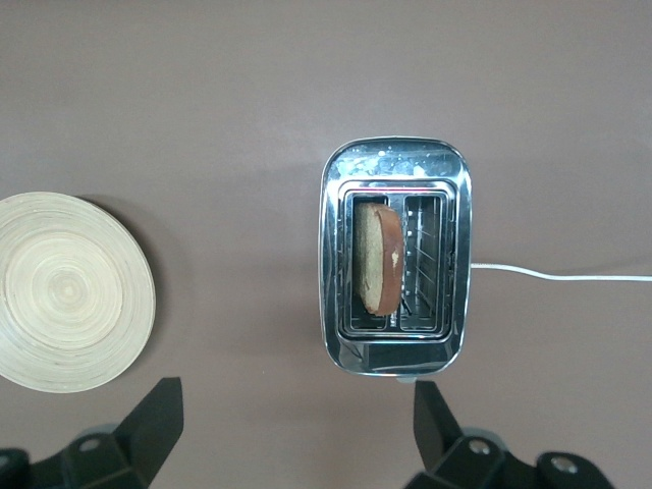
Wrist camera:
What's the straight distance from the toaster @ x=395, y=351 over to the bread @ x=379, y=258? 115 mm
What's the straight distance from pixel x=598, y=288 over to pixel x=152, y=431? 644 mm
What's the straight distance from pixel x=552, y=455 over to pixel x=580, y=216? 569 mm
What's the straight distance from pixel x=465, y=213 over to pixel x=130, y=58? 515 mm
what depth is the bread @ x=379, y=258 at 362 mm
Pick the nearer of pixel x=152, y=431 and the toaster @ x=395, y=351. Pixel x=152, y=431
What distance separates pixel x=580, y=216 from the camera? 567 mm
